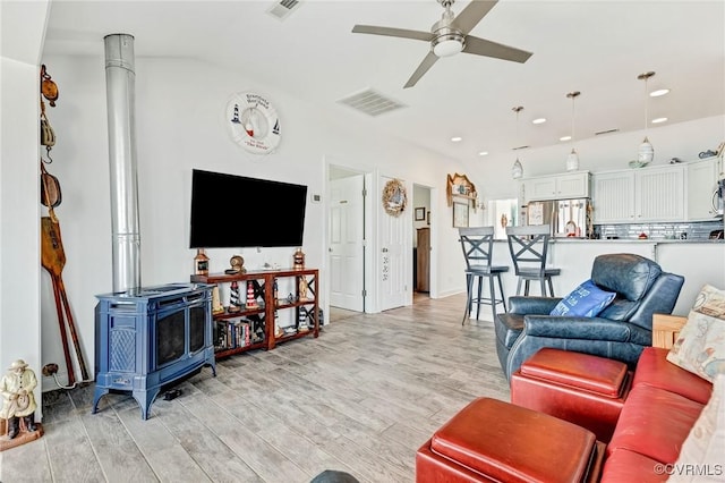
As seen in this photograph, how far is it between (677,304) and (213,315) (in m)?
4.08

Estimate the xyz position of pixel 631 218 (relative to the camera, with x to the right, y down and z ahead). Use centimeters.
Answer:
(443, -38, 567)

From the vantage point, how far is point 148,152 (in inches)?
118

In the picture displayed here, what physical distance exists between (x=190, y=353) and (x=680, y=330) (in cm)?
313

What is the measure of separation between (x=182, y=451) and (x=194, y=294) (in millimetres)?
1125

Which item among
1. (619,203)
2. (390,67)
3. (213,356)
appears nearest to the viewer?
(213,356)

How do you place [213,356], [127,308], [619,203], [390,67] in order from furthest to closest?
[619,203] > [390,67] > [213,356] > [127,308]

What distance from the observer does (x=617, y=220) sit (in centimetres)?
581

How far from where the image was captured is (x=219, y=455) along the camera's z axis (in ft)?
5.86

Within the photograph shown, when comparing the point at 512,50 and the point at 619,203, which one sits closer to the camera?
the point at 512,50

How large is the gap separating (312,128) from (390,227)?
199cm

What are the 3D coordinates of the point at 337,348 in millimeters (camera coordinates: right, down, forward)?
(-262, 1100, 3539)

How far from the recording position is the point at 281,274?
3.59 m

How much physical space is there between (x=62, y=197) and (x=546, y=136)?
6.41 m

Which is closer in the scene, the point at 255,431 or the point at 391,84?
the point at 255,431

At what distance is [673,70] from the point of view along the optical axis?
3.55 meters

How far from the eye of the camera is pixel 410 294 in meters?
5.95

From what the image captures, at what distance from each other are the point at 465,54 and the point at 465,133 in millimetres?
2454

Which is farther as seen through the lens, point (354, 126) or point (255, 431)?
point (354, 126)

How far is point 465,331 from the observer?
163 inches

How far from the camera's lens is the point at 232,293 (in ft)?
11.3

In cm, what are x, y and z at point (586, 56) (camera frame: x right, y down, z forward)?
(208, -172, 320)

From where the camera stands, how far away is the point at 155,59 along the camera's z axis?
3.03 m
